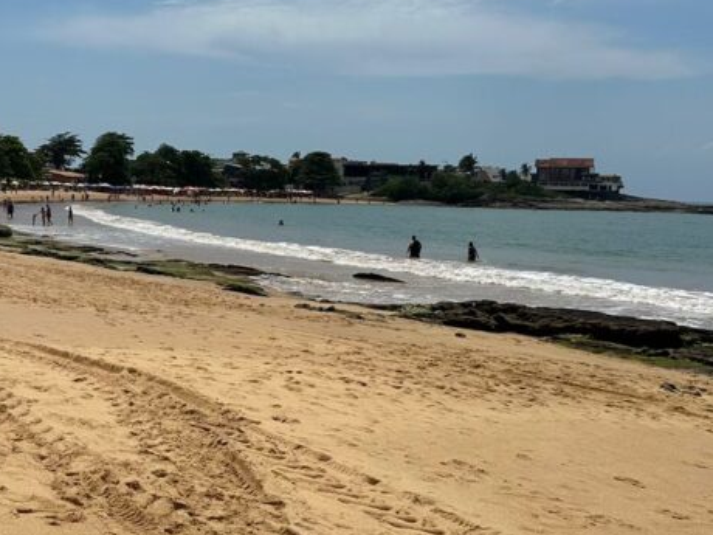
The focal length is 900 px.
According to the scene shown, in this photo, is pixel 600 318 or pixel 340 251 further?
pixel 340 251

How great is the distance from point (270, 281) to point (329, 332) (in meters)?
9.50

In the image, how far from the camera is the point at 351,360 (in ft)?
37.4

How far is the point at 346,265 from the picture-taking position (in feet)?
101

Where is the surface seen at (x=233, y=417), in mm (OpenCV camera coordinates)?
(-1004, 1215, 7187)

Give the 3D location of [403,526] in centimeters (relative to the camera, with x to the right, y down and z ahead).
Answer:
(26, 153, 544)

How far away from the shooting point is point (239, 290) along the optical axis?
2009 centimetres

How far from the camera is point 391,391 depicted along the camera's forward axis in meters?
9.59

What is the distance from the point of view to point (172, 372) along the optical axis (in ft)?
29.0

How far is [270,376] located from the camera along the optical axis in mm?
9543

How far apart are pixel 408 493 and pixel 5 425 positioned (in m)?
2.83

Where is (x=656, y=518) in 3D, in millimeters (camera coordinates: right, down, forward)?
(1957, 1675, 6433)

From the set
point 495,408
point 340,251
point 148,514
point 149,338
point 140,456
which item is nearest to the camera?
point 148,514

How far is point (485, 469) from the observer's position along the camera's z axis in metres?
7.09

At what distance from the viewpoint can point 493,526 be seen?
5711 millimetres

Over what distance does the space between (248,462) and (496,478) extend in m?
1.95

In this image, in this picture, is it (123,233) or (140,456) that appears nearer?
(140,456)

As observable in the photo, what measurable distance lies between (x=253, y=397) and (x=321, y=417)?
73 cm

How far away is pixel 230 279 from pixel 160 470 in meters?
17.1

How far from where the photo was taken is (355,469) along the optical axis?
254 inches

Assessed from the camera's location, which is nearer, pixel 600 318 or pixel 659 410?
pixel 659 410

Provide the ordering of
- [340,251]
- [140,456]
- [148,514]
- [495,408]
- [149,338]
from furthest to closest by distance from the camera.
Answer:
[340,251], [149,338], [495,408], [140,456], [148,514]

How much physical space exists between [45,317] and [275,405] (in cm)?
619
